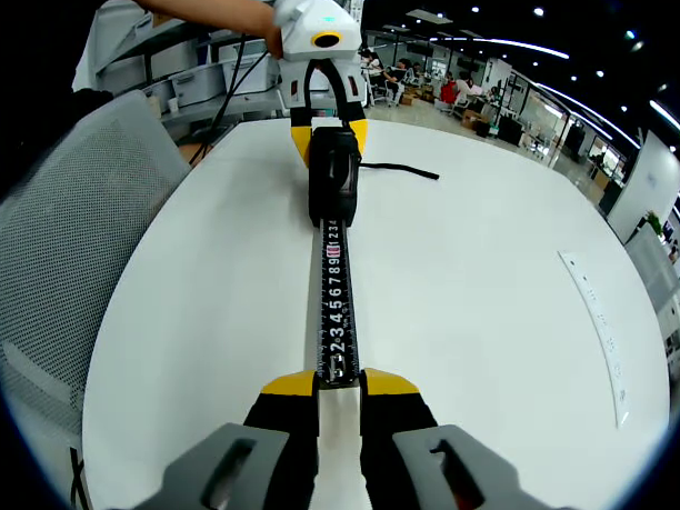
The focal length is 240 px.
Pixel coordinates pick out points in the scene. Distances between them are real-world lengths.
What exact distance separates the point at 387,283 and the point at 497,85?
5531 millimetres

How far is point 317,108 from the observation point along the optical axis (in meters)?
0.908

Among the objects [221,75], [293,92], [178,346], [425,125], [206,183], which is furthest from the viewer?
[425,125]

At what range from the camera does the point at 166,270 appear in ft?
0.597

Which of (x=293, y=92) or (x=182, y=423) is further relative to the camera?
(x=293, y=92)

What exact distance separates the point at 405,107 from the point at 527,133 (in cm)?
267.0

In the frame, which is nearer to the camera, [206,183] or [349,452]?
[349,452]

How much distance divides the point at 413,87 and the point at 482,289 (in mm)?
5548

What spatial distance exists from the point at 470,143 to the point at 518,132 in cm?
459.7

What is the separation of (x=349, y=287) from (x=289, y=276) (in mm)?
55

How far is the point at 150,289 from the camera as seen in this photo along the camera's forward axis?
16.6cm

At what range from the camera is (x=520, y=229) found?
0.865ft

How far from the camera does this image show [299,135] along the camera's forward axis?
21.8 centimetres

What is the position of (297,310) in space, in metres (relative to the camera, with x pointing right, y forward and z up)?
(-0.032, 0.169, -0.041)

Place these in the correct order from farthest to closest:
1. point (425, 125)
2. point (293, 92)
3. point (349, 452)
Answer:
point (425, 125) > point (293, 92) > point (349, 452)

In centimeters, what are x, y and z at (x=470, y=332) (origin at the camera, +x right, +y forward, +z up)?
(10.5, 16.1, -6.2)

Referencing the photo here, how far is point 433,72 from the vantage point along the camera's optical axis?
374.1 cm

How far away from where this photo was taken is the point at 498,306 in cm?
17.9

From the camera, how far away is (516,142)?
10.676 feet

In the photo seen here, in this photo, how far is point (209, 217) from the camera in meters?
0.235

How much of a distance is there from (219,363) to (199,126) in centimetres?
197.6

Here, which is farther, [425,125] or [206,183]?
[425,125]

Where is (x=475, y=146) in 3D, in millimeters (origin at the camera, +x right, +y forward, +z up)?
(348, 490, 285)
